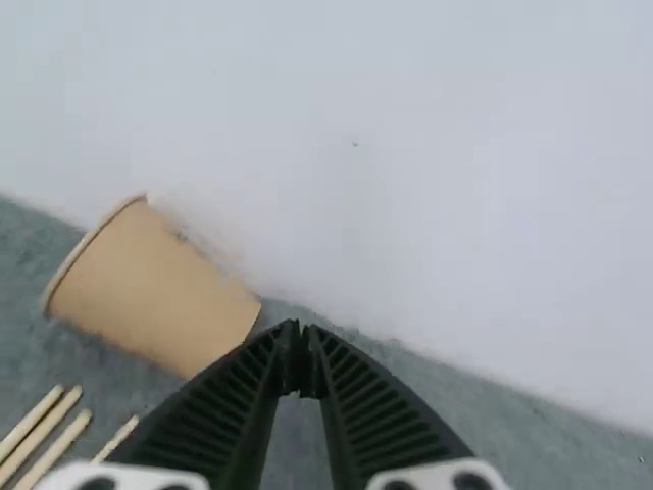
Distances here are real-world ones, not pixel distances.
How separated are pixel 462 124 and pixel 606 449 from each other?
0.925 ft

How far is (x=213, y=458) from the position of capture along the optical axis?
0.265 ft

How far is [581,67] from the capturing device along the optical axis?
9.17 inches

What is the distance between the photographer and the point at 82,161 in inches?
11.40

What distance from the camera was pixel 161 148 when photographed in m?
0.279

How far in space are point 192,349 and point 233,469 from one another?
171 millimetres

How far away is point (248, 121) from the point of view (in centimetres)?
26.7

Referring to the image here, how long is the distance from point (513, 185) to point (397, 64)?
10.3cm

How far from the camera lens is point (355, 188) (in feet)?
0.954

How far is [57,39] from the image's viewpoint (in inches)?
9.51

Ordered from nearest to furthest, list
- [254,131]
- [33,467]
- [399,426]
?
[399,426]
[33,467]
[254,131]

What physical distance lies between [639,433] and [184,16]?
45.5 cm

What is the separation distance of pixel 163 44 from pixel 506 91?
18.0cm

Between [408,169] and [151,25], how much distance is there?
0.159m

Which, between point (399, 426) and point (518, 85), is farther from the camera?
point (518, 85)

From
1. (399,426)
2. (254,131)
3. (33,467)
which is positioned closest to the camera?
(399,426)

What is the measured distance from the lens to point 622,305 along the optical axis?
330 mm

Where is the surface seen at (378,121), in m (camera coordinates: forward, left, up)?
(0.262, -0.031, 0.067)

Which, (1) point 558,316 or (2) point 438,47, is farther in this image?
(1) point 558,316

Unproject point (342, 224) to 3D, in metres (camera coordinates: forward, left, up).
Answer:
(0.308, -0.013, 0.011)

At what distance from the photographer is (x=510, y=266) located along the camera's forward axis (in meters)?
0.320

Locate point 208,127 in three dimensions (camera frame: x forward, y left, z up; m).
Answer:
(0.269, 0.066, 0.066)

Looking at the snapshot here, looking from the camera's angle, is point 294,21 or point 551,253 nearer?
point 294,21
